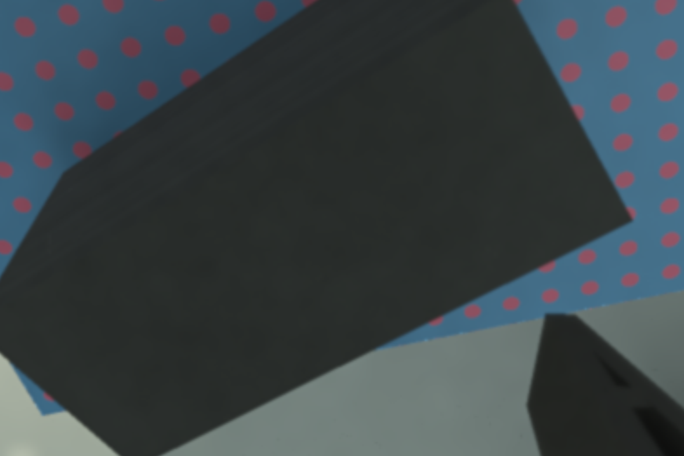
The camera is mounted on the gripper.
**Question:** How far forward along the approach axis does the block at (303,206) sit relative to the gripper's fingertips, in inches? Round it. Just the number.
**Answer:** 1

